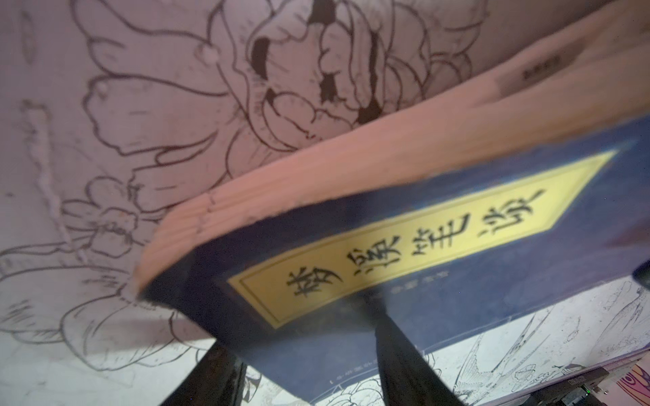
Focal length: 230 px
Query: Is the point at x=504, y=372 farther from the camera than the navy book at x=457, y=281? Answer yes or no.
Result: Yes.
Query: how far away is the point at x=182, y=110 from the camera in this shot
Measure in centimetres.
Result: Approx. 5.8 centimetres.
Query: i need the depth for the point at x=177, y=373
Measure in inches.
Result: Approx. 3.8 inches.
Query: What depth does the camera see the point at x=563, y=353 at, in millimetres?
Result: Approx. 268 millimetres.
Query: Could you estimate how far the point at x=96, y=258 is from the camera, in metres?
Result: Approx. 0.067 metres.
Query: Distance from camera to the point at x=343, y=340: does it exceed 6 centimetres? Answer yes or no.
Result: Yes.
